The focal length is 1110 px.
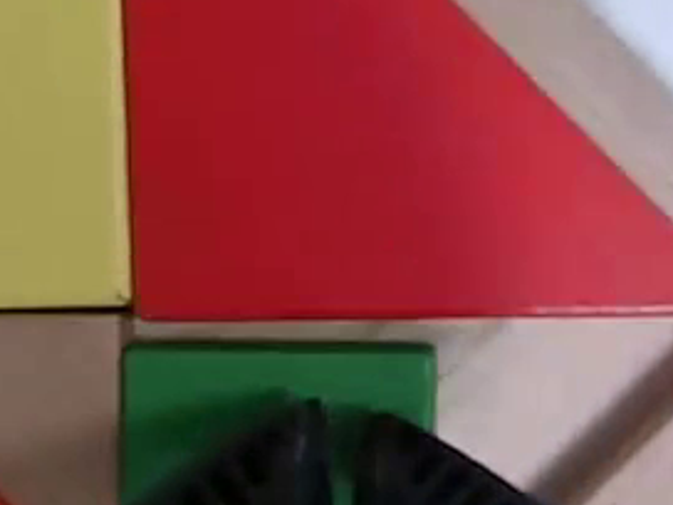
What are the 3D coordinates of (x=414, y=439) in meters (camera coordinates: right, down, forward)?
(0.008, 0.019, 0.112)

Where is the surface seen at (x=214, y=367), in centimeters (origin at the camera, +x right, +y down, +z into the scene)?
(-1.3, 1.2, 11.9)

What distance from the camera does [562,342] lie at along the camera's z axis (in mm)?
122

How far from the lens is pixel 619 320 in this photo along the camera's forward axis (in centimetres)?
12.1

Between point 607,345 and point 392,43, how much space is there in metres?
0.04

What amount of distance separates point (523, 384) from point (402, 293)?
0.74 inches

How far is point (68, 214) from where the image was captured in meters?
0.12

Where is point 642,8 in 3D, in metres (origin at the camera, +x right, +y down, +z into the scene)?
(0.033, -0.026, 0.120)

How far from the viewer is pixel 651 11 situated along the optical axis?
4.72 inches

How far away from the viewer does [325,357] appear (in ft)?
0.39

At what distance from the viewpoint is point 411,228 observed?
0.12m

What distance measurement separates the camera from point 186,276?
0.12 meters

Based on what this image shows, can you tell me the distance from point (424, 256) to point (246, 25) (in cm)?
3.0

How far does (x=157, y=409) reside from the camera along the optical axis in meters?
0.12

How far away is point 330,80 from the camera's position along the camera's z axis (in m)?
0.12

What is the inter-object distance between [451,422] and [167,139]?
4.4 centimetres

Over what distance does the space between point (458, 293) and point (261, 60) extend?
0.03m

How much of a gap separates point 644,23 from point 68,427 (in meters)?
0.08
